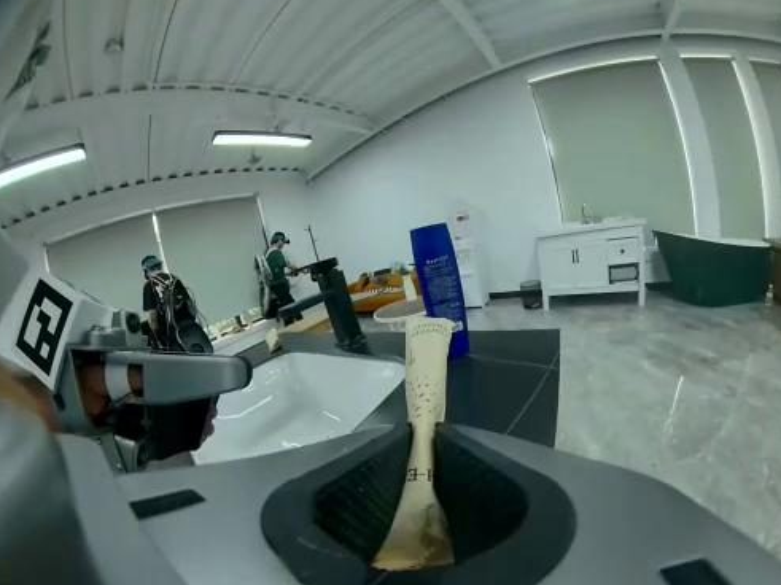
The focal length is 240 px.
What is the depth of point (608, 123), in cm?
176.2
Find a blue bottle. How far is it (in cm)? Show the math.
Location: (433, 290)
Edge pixels: (429, 226), (454, 357)
Size in the image = sqrt((454 - 429)^2 + (357 - 226)^2) = 133 px
Actual size ≈ 17.8 cm
Depth = focal length * actual size / size in the image = 240 * 17.8 / 133 = 32.1 cm
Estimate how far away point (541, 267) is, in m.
2.206
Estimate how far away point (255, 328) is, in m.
3.402
